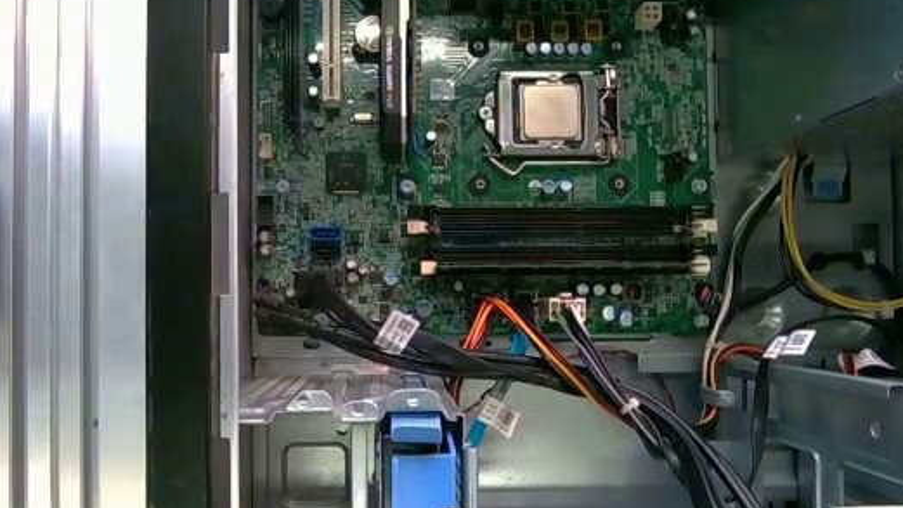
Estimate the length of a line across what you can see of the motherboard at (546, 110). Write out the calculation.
Actual size ≈ 24.2 cm
Edges: (255, 110), (708, 110)
Apparent size = 708 − 255 = 453 px
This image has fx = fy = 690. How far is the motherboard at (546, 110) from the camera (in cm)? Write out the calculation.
Distance = focal length × actual size / apparent size = 690 × 24.2 / 453 = 36.9 cm
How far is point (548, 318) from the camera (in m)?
0.342
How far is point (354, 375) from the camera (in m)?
0.317
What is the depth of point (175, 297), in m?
0.207
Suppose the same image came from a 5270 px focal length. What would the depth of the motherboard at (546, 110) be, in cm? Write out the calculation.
Distance = focal length × actual size / apparent size = 5270 × 24.2 / 453 = 281.5 cm
